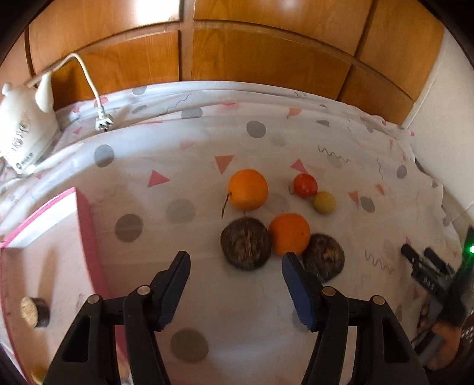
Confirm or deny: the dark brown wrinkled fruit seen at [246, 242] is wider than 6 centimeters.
no
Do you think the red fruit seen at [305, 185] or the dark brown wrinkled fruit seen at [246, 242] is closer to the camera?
dark brown wrinkled fruit
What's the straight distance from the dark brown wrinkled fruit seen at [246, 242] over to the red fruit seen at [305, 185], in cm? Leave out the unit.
10.5
